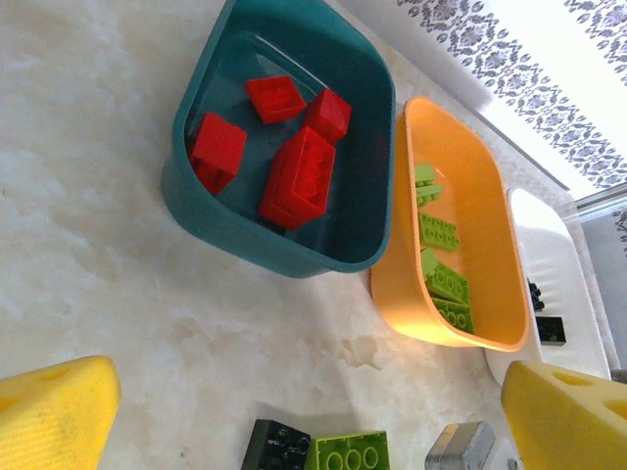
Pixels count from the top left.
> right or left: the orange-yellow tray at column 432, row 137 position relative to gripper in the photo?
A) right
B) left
A) right
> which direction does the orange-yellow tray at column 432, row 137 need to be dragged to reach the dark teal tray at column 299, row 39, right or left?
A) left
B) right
A) left
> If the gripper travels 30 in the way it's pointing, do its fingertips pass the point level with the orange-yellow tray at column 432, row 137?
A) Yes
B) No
A) Yes
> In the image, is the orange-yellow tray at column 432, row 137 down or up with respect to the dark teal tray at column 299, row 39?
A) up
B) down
B) down
